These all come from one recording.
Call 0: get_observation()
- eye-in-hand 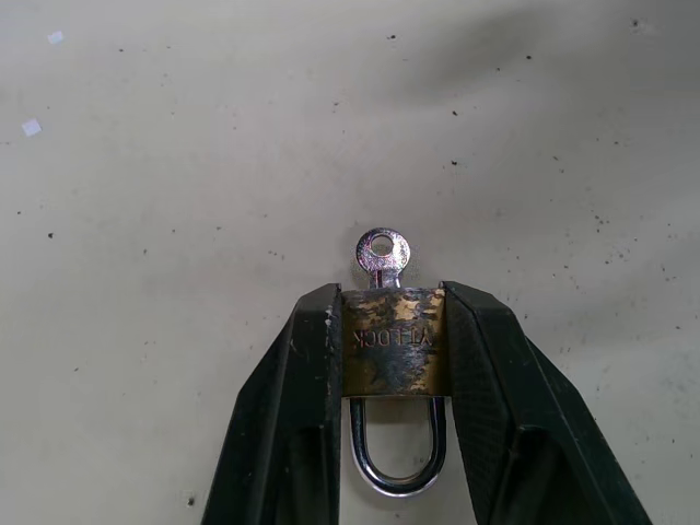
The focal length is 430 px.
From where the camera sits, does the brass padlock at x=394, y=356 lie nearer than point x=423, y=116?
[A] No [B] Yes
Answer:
B
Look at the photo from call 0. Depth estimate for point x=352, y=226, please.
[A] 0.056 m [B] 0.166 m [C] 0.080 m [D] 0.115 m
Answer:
D
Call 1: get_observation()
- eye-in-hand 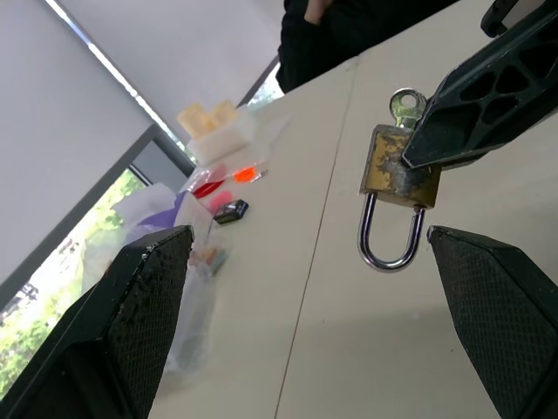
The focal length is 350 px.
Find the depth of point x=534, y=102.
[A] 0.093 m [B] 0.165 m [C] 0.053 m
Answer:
A
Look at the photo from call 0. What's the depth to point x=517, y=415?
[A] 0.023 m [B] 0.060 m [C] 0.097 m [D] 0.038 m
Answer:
B
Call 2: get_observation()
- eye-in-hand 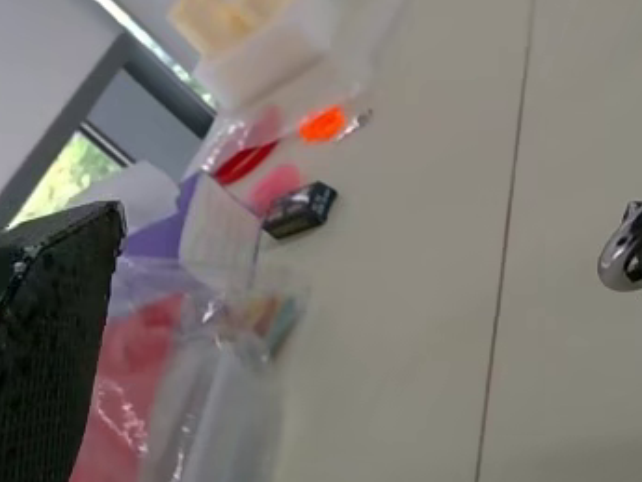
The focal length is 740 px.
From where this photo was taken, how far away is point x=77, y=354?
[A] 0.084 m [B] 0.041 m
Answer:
A
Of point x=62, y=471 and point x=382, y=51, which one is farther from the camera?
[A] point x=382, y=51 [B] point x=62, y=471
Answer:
A
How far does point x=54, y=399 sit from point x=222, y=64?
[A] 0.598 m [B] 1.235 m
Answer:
A
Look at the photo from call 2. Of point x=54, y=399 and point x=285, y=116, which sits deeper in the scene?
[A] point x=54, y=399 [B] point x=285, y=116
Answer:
B
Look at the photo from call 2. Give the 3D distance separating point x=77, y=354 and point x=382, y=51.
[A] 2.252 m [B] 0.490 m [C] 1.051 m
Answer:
B
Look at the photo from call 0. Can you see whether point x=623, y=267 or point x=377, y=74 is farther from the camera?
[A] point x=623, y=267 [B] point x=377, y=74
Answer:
B
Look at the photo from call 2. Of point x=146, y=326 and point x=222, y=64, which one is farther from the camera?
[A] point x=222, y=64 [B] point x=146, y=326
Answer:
A
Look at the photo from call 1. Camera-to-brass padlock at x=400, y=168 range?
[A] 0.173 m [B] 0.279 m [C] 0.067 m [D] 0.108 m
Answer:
D
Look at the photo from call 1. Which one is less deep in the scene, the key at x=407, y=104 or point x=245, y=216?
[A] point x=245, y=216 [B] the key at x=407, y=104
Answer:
B
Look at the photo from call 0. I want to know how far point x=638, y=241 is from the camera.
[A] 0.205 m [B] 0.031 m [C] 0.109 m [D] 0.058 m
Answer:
C
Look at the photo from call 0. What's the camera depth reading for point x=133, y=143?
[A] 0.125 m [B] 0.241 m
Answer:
A
